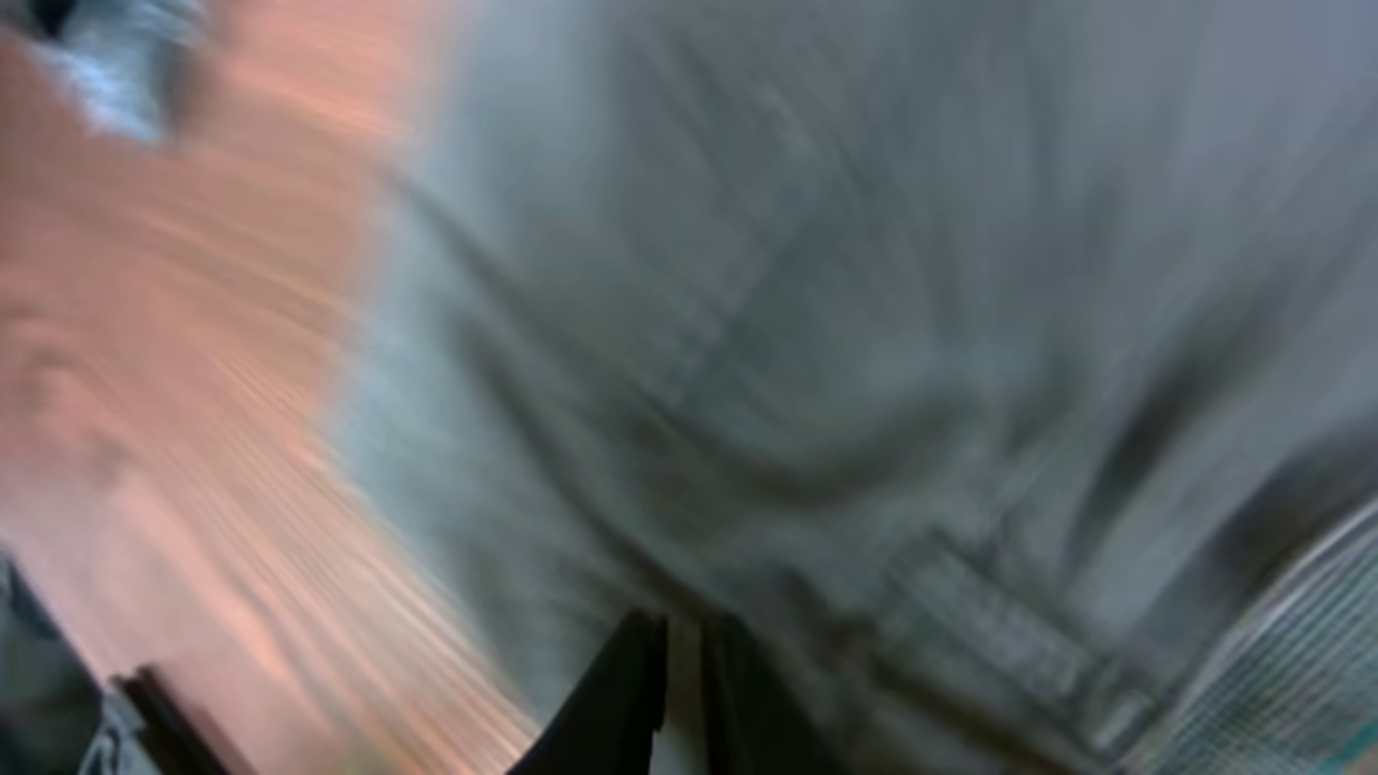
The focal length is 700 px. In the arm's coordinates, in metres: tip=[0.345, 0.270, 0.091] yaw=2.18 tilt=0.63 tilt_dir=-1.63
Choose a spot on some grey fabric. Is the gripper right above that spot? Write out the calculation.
Grey fabric: pixel (873, 280)
Going straight down, the gripper lands at: (877, 503)
Offset right in the picture ~ -0.002 m
Offset up in the picture ~ 0.058 m
Picture right, in the arm's axes = (cos(yaw), sin(yaw)) = (cos(2.18), sin(2.18)) = (-0.572, 0.820)
Picture up, in the arm's axes = (-sin(yaw), cos(yaw)) = (-0.820, -0.572)
Move = offset right * picture right + offset up * picture up = -0.002 * (-0.572, 0.820) + 0.058 * (-0.820, -0.572) = (-0.046, -0.035) m
Target = tip + move = (0.345, 0.270) + (-0.046, -0.035) = (0.299, 0.235) m
Length of the move = sqrt((-0.046)**2 + (-0.035)**2) = 0.058 m
Lined up (within 0.02 m)? 0.058 >= 0.02, so no
